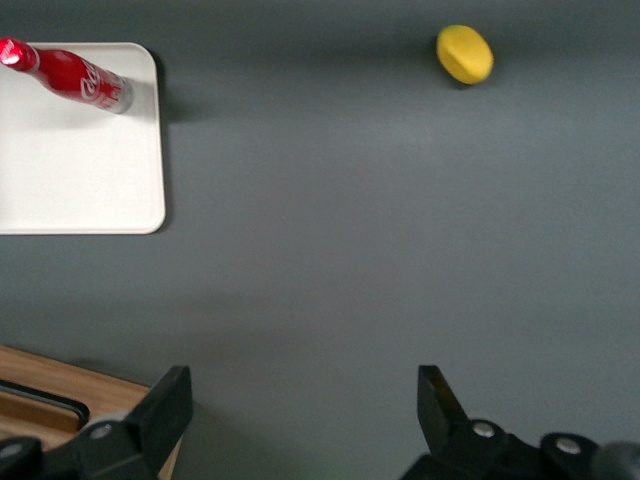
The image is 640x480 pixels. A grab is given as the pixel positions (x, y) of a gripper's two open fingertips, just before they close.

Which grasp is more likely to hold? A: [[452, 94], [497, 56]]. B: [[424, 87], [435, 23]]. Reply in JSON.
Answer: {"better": "A", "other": "slips"}

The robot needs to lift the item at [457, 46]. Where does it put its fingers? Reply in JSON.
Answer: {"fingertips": [[459, 90], [466, 25]]}

